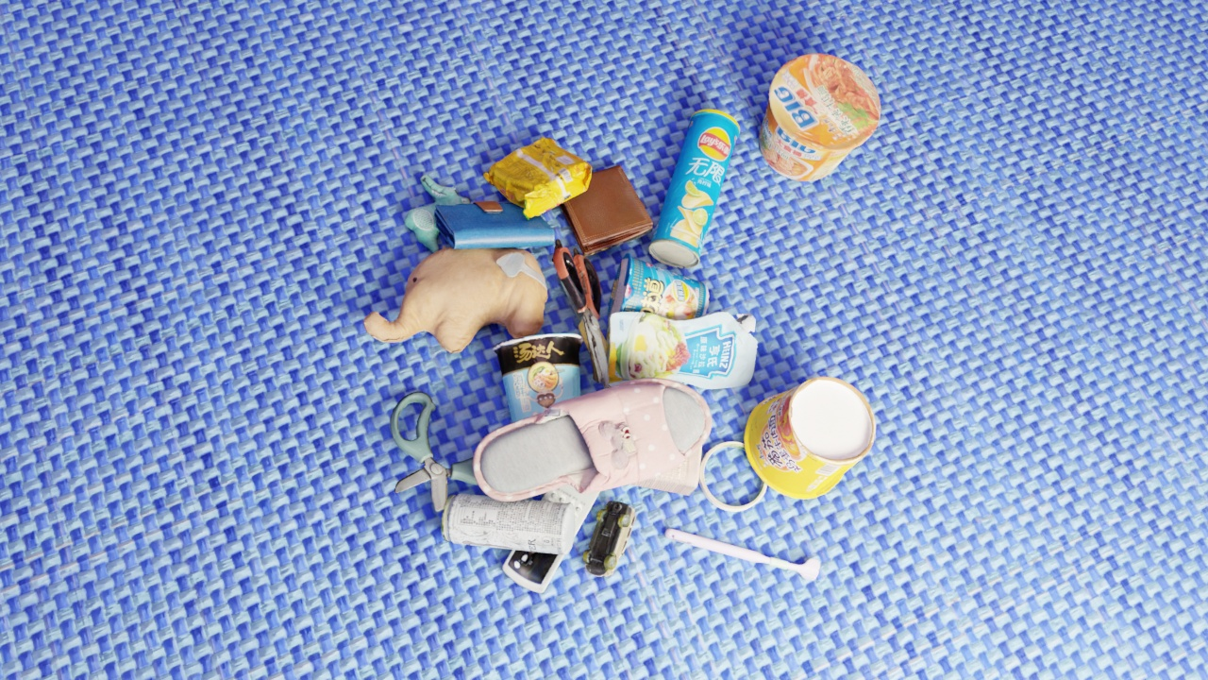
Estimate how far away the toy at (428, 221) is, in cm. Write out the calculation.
Endpoints: (453, 187), (418, 241)
True size ≈ 8.4 cm
Size in the image = sqrt((453 - 418)^2 + (241 - 187)^2) = 64 px
Focal length ≈ 870 px
Depth = focal length * true size / size in the image = 870 * 8.4 / 64 = 114.2 cm
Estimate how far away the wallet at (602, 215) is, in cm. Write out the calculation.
Endpoints: (593, 172), (624, 242)
True size ≈ 10.2 cm
Size in the image = sqrt((624 - 593)^2 + (242 - 172)^2) = 77 px
Depth = focal length * true size / size in the image = 870 * 10.2 / 77 = 115.2 cm
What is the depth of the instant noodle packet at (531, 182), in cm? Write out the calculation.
Endpoints: (484, 176), (591, 167)
True size ≈ 14.1 cm
Size in the image = sqrt((591 - 484)^2 + (176 - 167)^2) = 107 px
Depth = focal length * true size / size in the image = 870 * 14.1 / 107 = 114.6 cm
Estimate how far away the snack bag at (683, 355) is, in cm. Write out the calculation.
Endpoints: (608, 351), (757, 351)
True size ≈ 18.5 cm
Size in the image = 757 - 608 = 149 px
Depth = focal length * true size / size in the image = 870 * 18.5 / 149 = 108.0 cm
